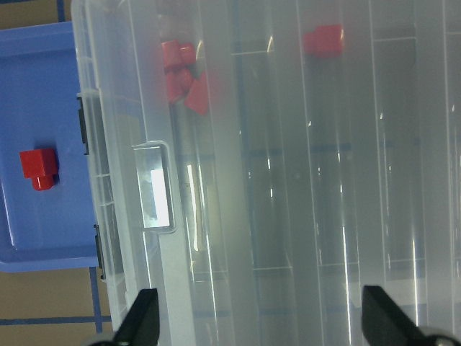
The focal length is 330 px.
Under 200 mm from my fingertips to the red block located at <39, 161>?
Answer: No
